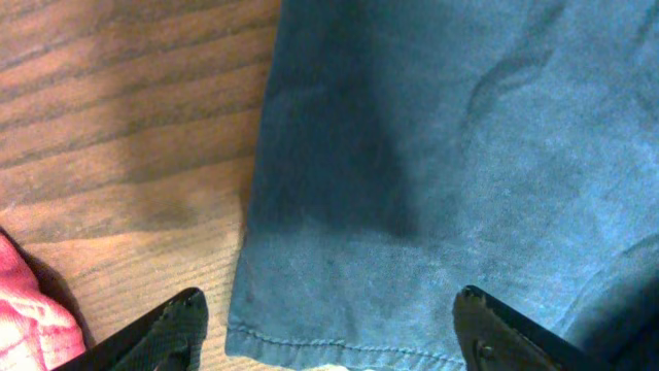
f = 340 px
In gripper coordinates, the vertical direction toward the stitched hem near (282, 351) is down.
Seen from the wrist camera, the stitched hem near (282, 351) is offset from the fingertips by 1.9 centimeters to the left.
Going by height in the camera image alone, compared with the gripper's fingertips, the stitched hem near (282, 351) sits lower.
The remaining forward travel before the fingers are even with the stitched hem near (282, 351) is 2.0 centimeters.
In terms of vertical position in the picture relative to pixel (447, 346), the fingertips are further up.
